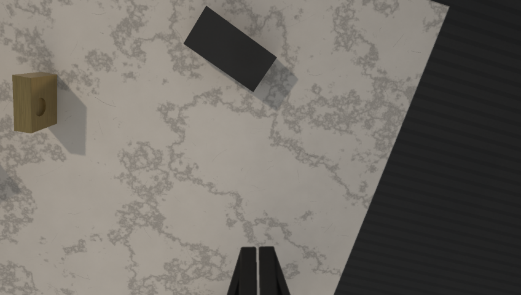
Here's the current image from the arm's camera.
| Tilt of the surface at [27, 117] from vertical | 89 degrees |
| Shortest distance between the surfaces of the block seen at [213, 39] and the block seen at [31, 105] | 18 centimeters |
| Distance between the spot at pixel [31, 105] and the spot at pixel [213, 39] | 23 centimeters |
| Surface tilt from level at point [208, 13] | 0 degrees |
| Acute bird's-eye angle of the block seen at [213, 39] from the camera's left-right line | 35 degrees |
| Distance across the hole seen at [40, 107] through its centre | 2 centimeters |
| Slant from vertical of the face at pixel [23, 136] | 90 degrees |
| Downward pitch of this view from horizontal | 73 degrees |
